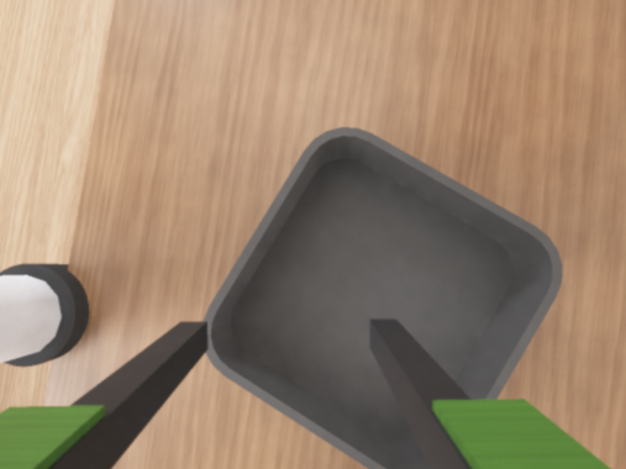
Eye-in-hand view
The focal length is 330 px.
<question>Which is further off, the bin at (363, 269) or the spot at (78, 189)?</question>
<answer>The spot at (78, 189).</answer>
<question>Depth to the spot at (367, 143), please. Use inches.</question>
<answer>Approximately 10 inches.</answer>
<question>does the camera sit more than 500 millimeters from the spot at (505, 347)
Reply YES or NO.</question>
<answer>NO</answer>
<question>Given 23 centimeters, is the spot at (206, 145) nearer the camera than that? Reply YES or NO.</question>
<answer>NO</answer>
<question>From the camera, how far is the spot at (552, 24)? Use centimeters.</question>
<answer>Its depth is about 31 centimeters.</answer>
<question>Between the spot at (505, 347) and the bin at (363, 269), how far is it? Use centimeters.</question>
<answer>Roughly 12 centimeters in a straight line.</answer>
